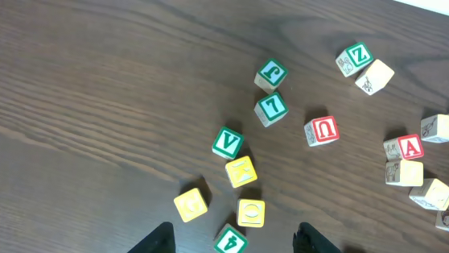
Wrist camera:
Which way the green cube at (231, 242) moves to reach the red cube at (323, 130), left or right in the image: right.
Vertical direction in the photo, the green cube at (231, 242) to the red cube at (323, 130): up.
